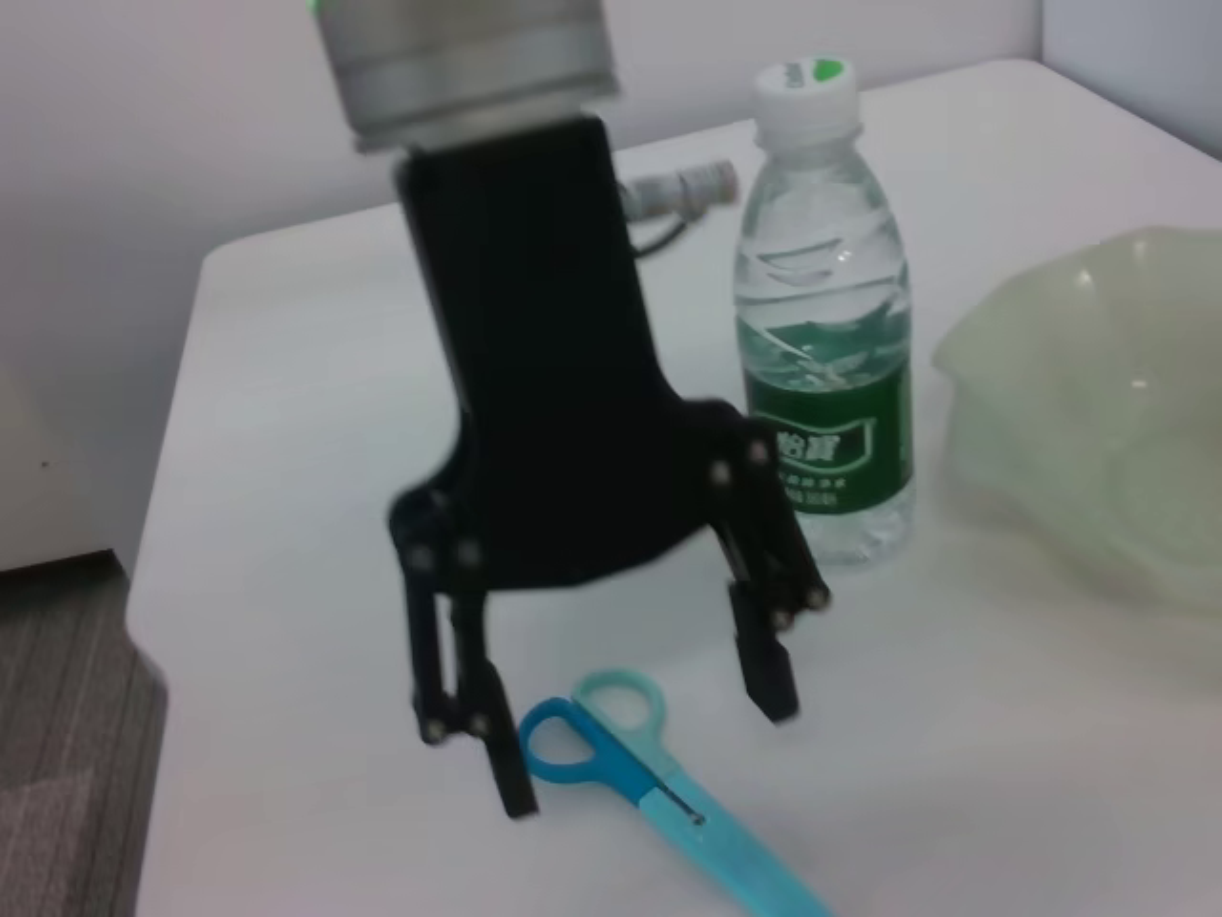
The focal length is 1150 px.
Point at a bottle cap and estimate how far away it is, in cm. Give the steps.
Position in the image: (808, 106)
Endpoints: (755, 111), (856, 92)
Size in the image = √((856 - 755)² + (111 - 92)²) = 103 px
True size ≈ 3.0 cm
Distance from the camera = focal length · true size / size in the image = 1150 · 3.0 / 103 = 33.5 cm
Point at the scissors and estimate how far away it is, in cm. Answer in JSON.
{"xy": [631, 763], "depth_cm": 36.7}
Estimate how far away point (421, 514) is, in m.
0.256
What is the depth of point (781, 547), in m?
0.272
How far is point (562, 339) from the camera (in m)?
0.241
